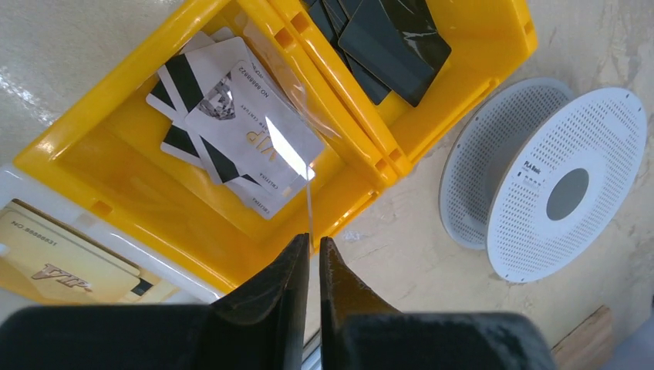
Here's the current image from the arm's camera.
1. How far ahead along the tool axis is the yellow bin near (115, 186) from the TCP?
2.7cm
2. Is my end effector aligned on the yellow bin near (115, 186) inside 5cm? Reply YES or NO.
NO
